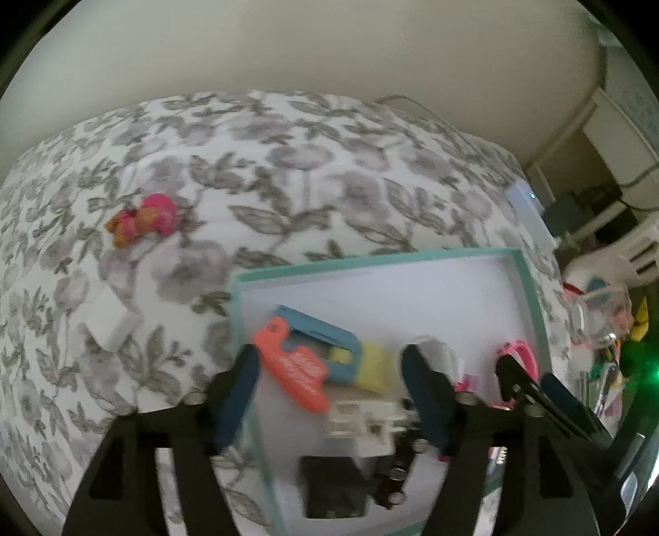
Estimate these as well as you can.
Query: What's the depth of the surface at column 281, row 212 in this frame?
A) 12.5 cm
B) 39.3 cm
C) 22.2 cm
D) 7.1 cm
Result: C
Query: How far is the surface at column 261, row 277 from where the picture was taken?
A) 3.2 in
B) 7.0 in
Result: B
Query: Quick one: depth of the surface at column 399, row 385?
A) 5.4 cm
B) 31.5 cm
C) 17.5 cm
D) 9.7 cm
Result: C
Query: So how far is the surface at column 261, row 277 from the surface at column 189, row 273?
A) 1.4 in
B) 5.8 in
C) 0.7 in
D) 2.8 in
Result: D
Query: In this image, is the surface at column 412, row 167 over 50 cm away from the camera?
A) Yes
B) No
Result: B
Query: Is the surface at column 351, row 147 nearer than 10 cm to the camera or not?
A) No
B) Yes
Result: A
